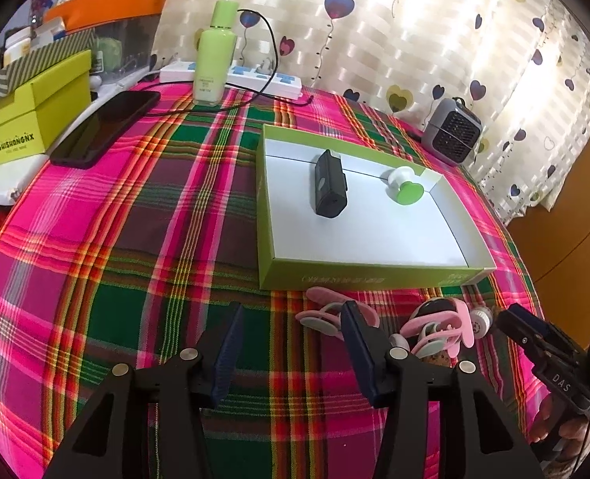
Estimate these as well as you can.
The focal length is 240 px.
[request] Between the point at (x=468, y=265) and the point at (x=293, y=115), which is at greater depth?
[reply] point at (x=293, y=115)
[request] how far between the point at (x=293, y=115) and the point at (x=468, y=265)
Answer in millimetres.
[reply] 300
[request] Give me the range from the camera to the point at (x=475, y=191). Answer in millimetres.
[reply] 409
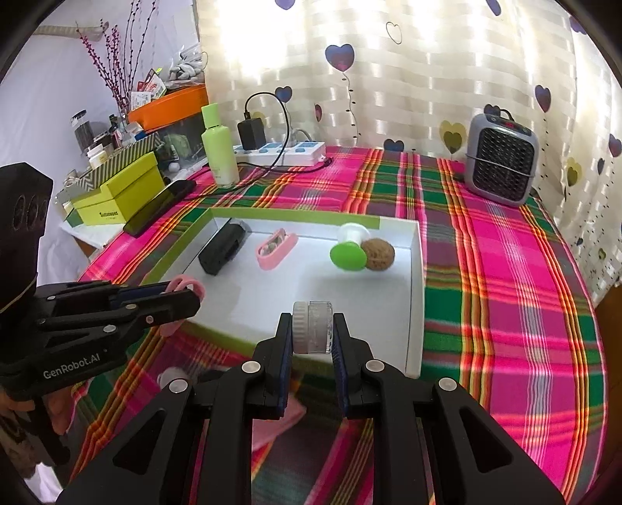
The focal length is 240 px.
[request] Between the point at (x=115, y=282) and the point at (x=278, y=305), which is at greater depth?
[reply] point at (x=115, y=282)
[request] how far between the point at (x=115, y=282) and the point at (x=294, y=108)
Answer in millimetres.
[reply] 534
[request] Give me the range from the camera to the point at (x=261, y=391). Answer in millimetres.
[reply] 71
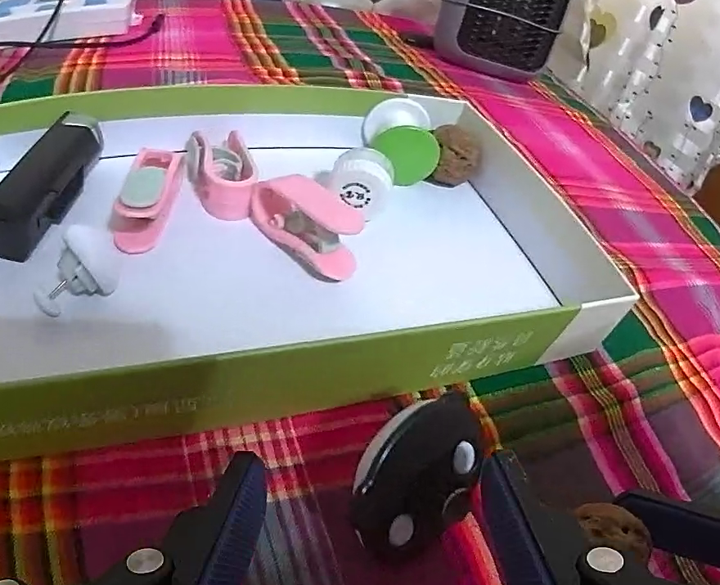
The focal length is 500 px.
[request] Between the point at (x=32, y=318) and the point at (x=296, y=51), which is at greater depth?
[reply] point at (x=296, y=51)
[request] how far between the point at (x=32, y=318) and the point at (x=296, y=51)
Answer in millimetres.
[reply] 294
[request] Give me the range from the camera to the point at (x=636, y=272). Answer in millimetres.
[reply] 248
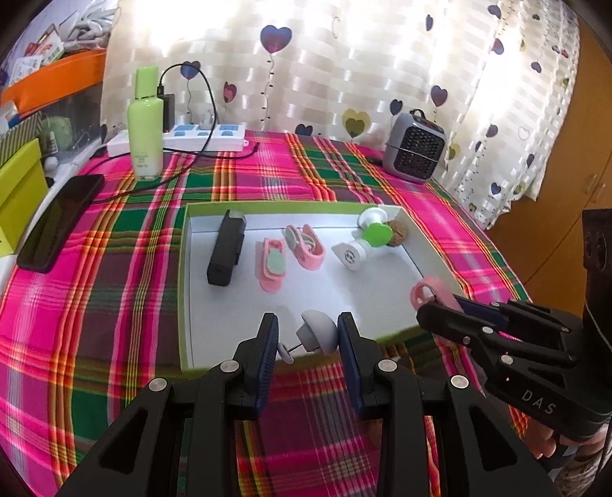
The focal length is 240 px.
[request] Between the point at (x=329, y=311) and the point at (x=471, y=168), which is at greater depth?
[reply] point at (x=471, y=168)
[request] how far between the point at (x=407, y=357) and the point at (x=329, y=311)
Answer in millimetres.
[reply] 79
[request] Give me the range from the camera to the point at (x=184, y=254). Answer in millimetres.
[reply] 171
